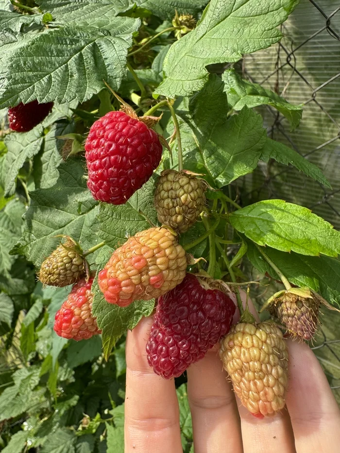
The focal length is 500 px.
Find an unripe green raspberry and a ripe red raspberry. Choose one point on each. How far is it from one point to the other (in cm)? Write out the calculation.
Unripe green raspberry: pixel (257, 366), depth ≈ 16.6 cm
Ripe red raspberry: pixel (188, 325), depth ≈ 16.5 cm
Difference in the image plane ≈ 2.7 cm
Depth difference = 16.6 - 16.5 = 0.1 cm
Straight-line distance = √(difference in the image plane² + depth difference²) = √(2.7² + 0.1²) = 2.7 cm
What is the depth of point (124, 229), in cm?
17.0
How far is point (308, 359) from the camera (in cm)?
19.3
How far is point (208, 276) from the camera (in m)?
0.167
